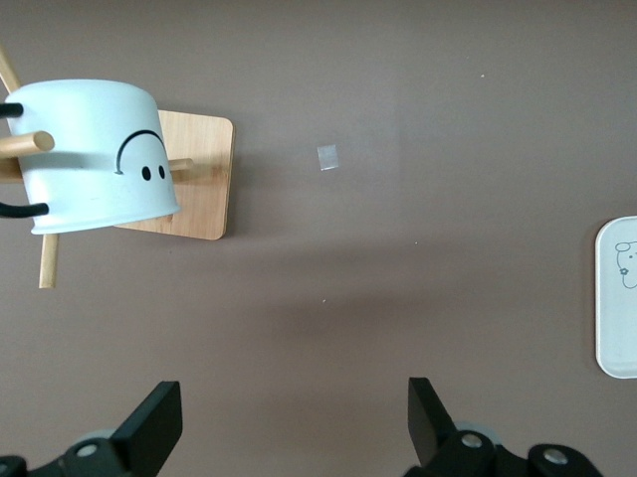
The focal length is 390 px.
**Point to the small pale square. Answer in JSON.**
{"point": [326, 158]}

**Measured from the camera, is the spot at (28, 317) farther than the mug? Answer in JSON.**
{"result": true}

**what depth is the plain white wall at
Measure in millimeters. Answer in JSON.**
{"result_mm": null}

